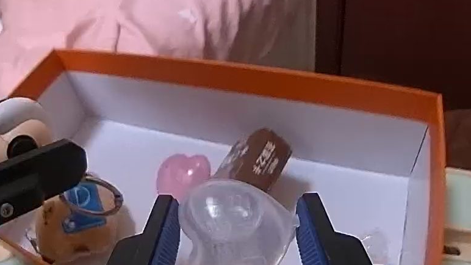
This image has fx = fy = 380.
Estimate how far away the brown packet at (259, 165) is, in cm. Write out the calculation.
Real span ≈ 2.9 cm
Endpoints: (231, 147), (278, 178)
Span in pixels = √((278 − 231)² + (178 − 147)²) = 56 px
Depth = focal length × real span ÷ span in pixels = 380 × 2.9 ÷ 56 = 19.7 cm
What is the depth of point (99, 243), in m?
0.181
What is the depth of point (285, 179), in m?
0.217
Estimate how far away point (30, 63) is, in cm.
51.8
